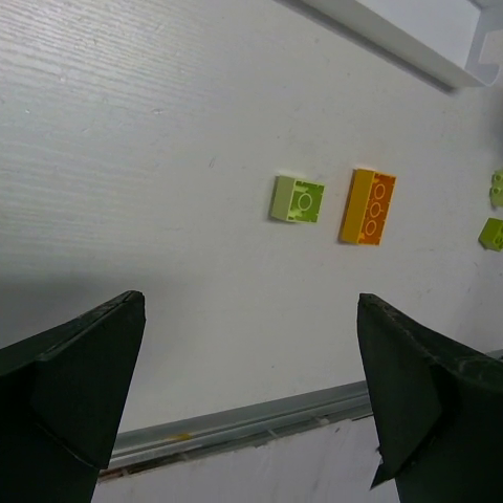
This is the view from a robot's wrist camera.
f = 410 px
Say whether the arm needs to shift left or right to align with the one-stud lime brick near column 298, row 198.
Going by the photo, right.
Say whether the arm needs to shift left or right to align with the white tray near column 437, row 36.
Going by the photo, right.
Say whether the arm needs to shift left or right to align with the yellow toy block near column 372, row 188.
Going by the photo, right.
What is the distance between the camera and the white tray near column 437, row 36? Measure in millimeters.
The camera is 370 millimeters from the white tray near column 437, row 36.
